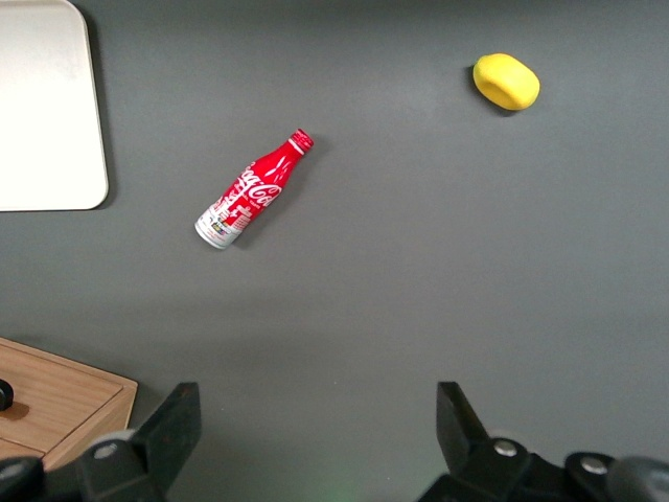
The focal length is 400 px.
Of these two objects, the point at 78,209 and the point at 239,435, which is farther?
the point at 239,435

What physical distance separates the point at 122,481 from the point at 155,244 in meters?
0.538

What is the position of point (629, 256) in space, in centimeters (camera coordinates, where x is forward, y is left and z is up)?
(55.9, -40.8, -0.7)

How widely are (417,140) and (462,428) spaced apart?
1.577 feet

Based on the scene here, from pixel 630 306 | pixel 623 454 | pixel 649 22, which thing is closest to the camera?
pixel 649 22

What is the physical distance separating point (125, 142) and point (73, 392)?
349mm

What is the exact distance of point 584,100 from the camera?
20.68 inches

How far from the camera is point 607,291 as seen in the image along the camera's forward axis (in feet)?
1.866

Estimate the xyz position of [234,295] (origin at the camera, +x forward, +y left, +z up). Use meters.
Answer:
(0.581, 0.151, -0.063)

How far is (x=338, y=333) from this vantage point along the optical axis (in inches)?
23.13

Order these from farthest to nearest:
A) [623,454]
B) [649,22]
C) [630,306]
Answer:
1. [623,454]
2. [630,306]
3. [649,22]

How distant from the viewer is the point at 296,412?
0.611 m

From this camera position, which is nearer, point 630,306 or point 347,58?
point 347,58

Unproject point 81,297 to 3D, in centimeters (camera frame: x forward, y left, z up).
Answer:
(58.5, 37.8, -6.7)

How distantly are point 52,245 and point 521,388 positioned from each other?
716mm

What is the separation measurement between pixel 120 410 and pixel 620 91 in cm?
80.6

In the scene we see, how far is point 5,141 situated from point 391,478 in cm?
74.5

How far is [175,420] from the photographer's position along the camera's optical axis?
12.0 centimetres

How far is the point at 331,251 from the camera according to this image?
567mm

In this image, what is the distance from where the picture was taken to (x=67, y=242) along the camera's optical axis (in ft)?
1.877

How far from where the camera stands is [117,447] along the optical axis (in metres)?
0.099

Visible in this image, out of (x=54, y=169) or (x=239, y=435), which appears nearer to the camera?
(x=54, y=169)

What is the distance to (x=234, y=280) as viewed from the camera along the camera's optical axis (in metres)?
0.577
